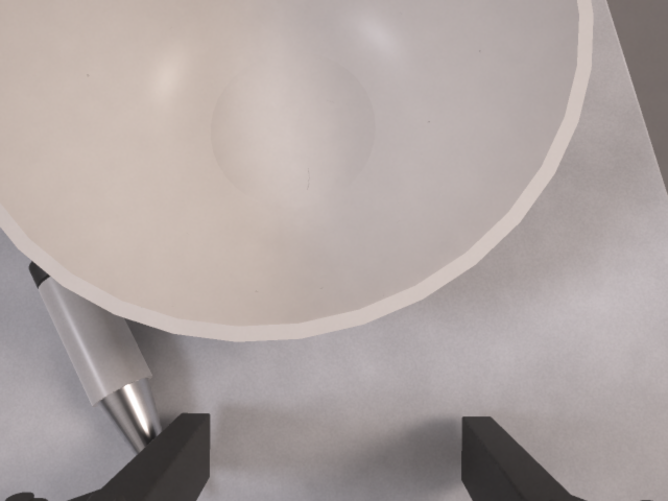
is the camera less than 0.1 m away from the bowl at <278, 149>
No

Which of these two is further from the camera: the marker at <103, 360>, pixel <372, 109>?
pixel <372, 109>

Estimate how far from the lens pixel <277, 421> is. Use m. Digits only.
0.154

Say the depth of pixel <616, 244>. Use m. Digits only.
0.161

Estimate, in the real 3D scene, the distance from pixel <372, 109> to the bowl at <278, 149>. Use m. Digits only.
0.035

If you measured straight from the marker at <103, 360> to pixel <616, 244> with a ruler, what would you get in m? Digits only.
0.164

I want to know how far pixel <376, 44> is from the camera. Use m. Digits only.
0.169

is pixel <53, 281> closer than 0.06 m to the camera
No

